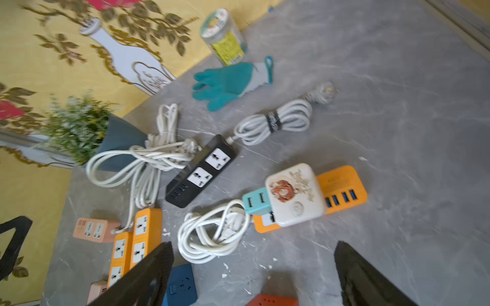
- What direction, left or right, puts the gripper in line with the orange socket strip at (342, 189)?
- right
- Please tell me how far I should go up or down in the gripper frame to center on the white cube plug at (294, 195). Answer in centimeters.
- down 4.3 cm
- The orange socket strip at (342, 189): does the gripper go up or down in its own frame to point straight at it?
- down
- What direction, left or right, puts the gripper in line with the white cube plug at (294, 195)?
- right
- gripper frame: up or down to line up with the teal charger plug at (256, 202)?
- down
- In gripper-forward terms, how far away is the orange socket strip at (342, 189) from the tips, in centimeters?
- approx. 12.1 cm
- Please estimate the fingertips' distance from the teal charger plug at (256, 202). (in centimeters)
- approx. 13.7 cm
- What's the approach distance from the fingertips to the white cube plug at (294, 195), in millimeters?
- approx. 98 mm
